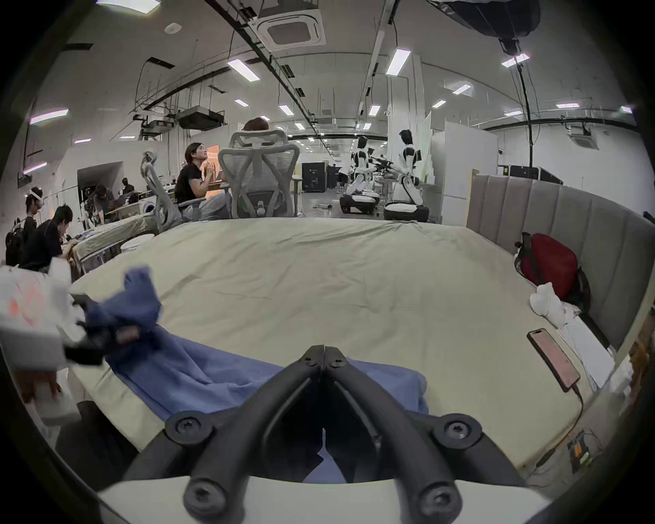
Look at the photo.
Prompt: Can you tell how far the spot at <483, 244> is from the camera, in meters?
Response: 0.723 m.

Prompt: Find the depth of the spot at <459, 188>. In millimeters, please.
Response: 2440 mm.

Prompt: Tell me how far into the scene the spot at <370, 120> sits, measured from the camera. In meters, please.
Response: 6.135 m.

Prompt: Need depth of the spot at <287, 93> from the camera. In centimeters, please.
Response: 517.3 cm.

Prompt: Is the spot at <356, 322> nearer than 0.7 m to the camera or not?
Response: Yes.

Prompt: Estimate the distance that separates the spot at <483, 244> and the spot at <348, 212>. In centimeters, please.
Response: 310.0 cm.

